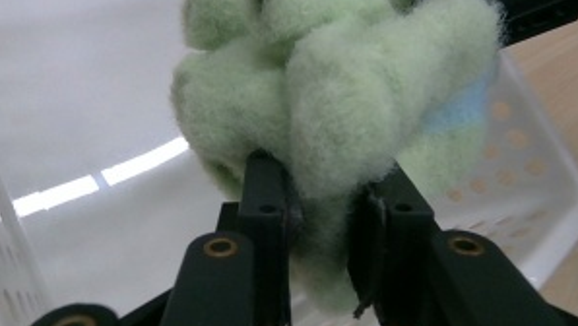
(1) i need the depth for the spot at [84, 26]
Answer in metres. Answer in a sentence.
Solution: From where the picture was taken, the spot at [84, 26] is about 0.195m away.
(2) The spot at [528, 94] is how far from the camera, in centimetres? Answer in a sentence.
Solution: From the viewpoint of this photo, the spot at [528, 94] is 18.7cm away.
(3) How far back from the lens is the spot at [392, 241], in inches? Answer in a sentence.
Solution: The range from the camera to the spot at [392, 241] is 2.8in.
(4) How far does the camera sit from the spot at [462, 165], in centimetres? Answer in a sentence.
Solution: In camera coordinates, the spot at [462, 165] has a depth of 11.5cm.
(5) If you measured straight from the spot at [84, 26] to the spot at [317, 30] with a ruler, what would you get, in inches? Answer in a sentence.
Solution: Between the spot at [84, 26] and the spot at [317, 30], the distance is 6.2in.
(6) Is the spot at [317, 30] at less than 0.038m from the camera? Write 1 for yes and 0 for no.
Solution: 0
